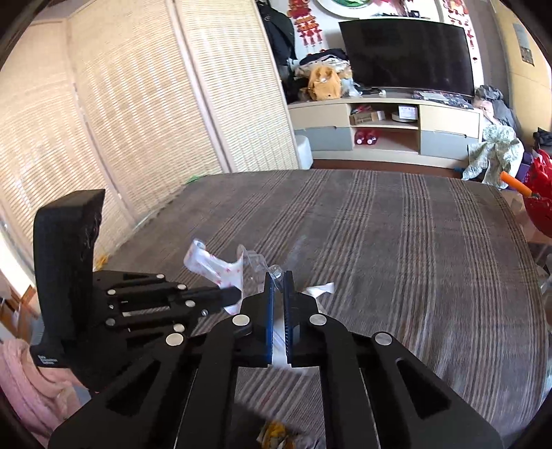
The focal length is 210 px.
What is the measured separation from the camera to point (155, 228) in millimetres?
538

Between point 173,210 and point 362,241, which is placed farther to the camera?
point 173,210

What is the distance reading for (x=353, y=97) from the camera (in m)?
1.198

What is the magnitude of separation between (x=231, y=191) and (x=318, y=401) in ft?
1.739

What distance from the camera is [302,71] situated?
1.355 metres

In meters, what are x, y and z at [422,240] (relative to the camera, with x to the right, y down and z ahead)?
(0.230, 0.020, 0.274)

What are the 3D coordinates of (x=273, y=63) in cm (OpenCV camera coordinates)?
(-1.2, -83.9, 85.3)

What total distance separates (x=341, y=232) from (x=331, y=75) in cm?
140.1

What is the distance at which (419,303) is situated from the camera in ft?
0.665

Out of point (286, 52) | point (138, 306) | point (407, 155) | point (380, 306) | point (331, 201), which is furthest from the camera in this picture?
point (286, 52)

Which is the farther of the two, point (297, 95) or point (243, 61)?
point (297, 95)

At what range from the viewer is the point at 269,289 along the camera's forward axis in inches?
3.98

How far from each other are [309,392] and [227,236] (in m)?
0.316

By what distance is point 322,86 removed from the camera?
1.215 metres

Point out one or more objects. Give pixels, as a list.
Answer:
- clear plastic bag (257, 266)

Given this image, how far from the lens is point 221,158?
81.8cm

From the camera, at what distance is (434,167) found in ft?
3.704

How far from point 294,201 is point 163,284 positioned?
344 mm
